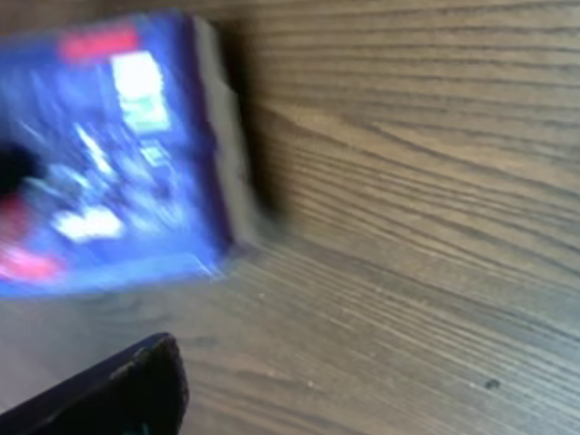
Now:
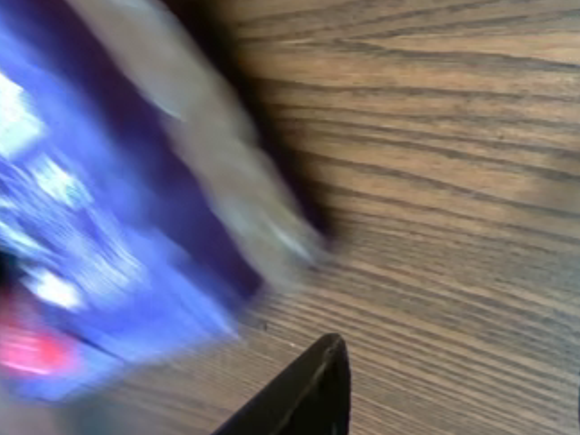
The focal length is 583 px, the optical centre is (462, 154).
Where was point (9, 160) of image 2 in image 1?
moved
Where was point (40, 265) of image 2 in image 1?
moved
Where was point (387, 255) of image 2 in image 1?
out of view
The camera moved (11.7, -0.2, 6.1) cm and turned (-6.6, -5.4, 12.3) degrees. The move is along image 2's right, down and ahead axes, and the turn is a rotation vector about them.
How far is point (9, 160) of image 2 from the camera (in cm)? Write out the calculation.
Same point in image 1: it moved, so can't triangulate
Estimated depth ≈ 14.9 cm
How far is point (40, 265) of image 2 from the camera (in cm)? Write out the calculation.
Same point in image 1: it moved, so can't triangulate
Estimated depth ≈ 16.8 cm
